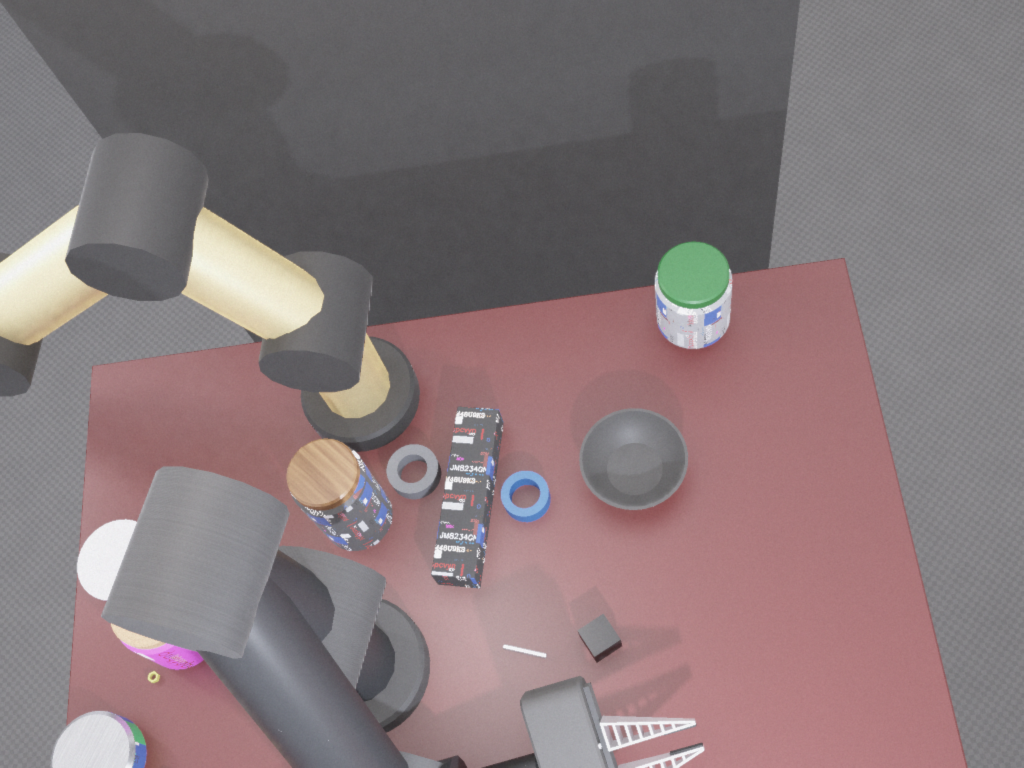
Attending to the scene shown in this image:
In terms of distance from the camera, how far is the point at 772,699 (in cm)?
110.4

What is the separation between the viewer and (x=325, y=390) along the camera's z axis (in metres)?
1.144

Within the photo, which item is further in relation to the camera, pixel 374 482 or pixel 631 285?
pixel 631 285

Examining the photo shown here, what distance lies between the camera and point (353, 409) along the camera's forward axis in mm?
1225

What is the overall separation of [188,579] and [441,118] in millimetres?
874

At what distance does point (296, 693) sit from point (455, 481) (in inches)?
13.59

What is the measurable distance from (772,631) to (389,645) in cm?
36.5

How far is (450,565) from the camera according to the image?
1161 mm

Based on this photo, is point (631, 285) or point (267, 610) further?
point (631, 285)

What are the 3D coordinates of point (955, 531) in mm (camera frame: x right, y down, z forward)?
(745, 248, 1986)

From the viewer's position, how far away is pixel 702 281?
3.870ft

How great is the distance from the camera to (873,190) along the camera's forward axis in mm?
2278

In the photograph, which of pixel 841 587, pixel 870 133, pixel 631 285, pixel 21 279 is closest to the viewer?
pixel 21 279

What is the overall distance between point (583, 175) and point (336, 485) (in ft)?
2.414

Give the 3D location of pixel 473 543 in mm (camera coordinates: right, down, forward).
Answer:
(-38, 157, 1167)

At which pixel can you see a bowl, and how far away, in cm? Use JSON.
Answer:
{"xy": [633, 459], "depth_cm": 121.6}

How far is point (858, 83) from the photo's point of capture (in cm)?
238.4

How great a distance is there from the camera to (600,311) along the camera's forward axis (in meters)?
1.297
